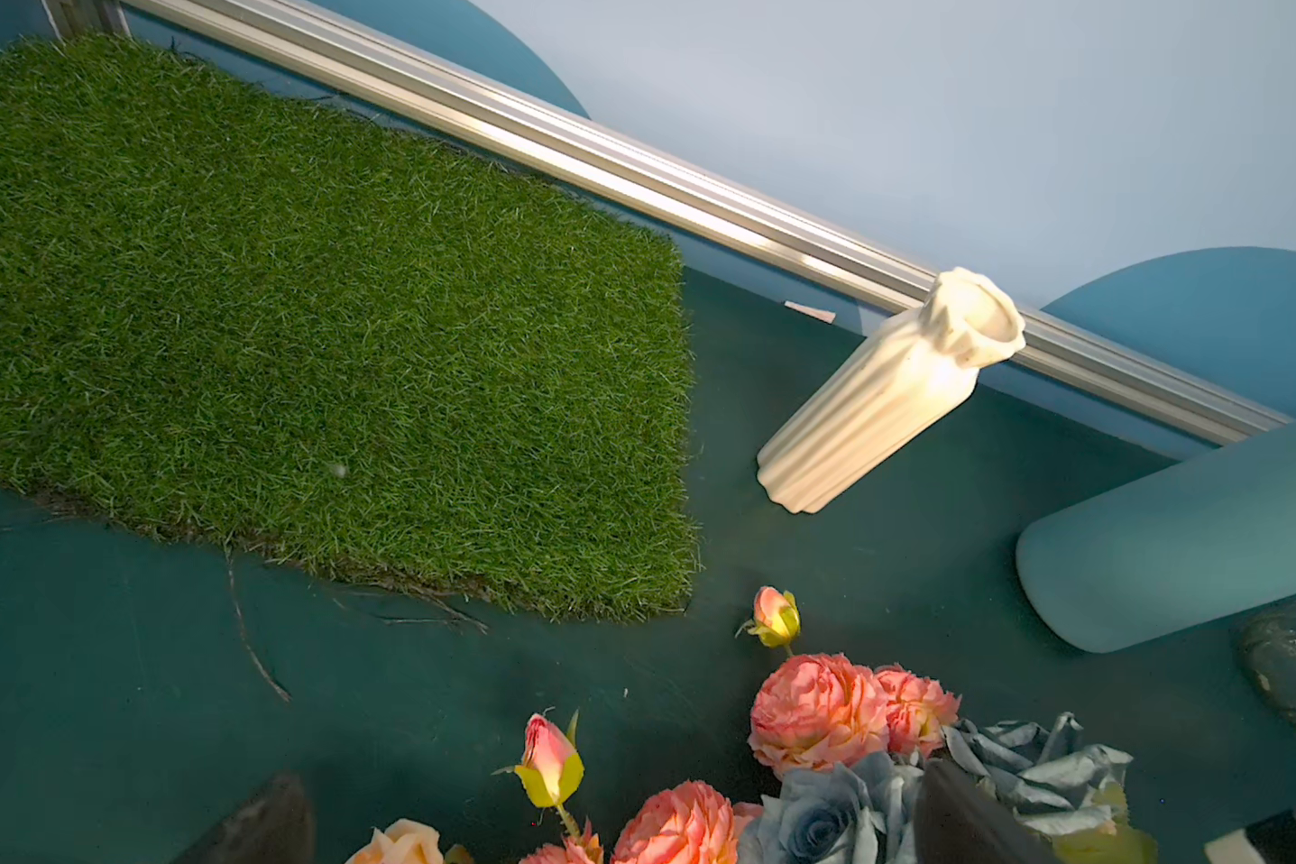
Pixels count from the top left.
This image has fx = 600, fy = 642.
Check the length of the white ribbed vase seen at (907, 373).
6.9 inches
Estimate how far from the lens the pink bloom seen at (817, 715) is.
11.9 inches
